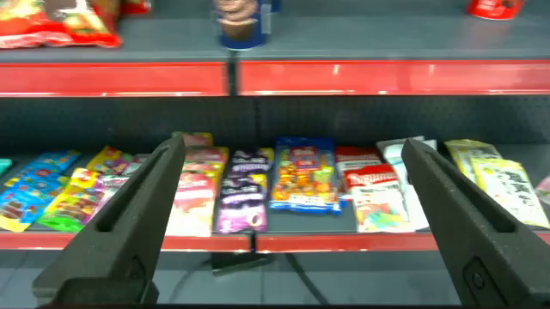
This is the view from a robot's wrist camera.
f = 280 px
Input: Which is at less depth: the spot at pixel (48, 213) or the spot at pixel (326, 254)?
A. the spot at pixel (48, 213)
B. the spot at pixel (326, 254)
Output: A
Input: The spot at pixel (443, 120) is how far from the camera?
A. 0.752 metres
B. 0.434 metres
C. 0.251 metres
D. 1.302 metres
Output: A
Input: What's the z-distance of the spot at pixel (39, 77) from the camera?
A. 0.340 metres
B. 0.559 metres
Output: A
